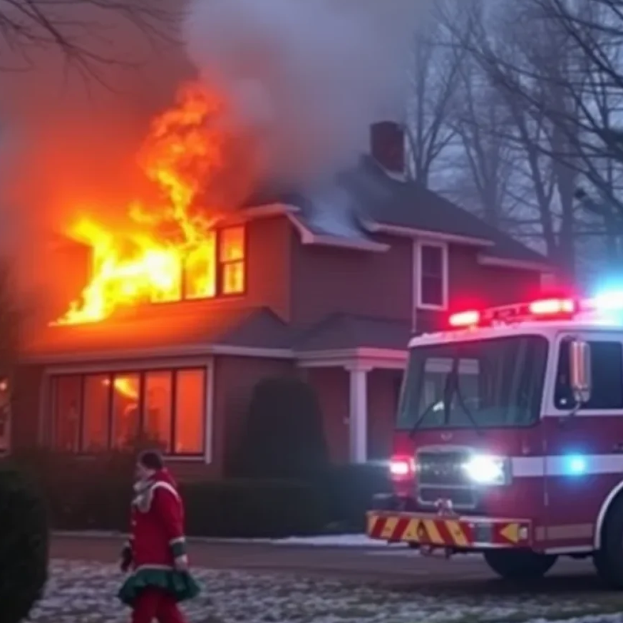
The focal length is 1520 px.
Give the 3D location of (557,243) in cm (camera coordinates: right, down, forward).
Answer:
(713, -198, 4409)

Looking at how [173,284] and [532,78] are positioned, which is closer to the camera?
[532,78]

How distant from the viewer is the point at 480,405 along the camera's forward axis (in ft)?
45.9

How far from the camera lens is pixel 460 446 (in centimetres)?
1389

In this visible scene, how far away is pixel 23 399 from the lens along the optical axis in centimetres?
3107

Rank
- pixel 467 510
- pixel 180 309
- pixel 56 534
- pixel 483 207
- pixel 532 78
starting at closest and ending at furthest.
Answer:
pixel 467 510
pixel 532 78
pixel 56 534
pixel 180 309
pixel 483 207

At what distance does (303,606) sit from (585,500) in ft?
9.42

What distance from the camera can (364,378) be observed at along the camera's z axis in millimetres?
27649

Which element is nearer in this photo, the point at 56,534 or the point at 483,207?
the point at 56,534

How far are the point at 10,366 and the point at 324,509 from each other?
22.9 ft

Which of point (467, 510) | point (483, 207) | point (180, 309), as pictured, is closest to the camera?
point (467, 510)

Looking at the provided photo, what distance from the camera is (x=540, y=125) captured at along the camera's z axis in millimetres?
19709

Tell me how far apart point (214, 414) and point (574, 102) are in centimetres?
1077

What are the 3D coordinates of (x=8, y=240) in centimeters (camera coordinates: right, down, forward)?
(-581, -136, 2900)

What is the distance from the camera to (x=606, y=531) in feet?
45.3

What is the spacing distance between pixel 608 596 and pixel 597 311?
2646 millimetres

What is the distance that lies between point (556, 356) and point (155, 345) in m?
14.9

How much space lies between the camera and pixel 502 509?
1345 centimetres

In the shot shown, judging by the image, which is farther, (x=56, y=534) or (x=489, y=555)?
(x=56, y=534)

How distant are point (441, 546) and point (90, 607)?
3.20 metres

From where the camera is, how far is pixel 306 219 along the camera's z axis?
1145 inches

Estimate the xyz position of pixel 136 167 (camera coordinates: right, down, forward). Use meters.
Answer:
(-3.34, -2.76, 28.93)

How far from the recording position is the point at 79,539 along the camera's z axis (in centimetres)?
2399
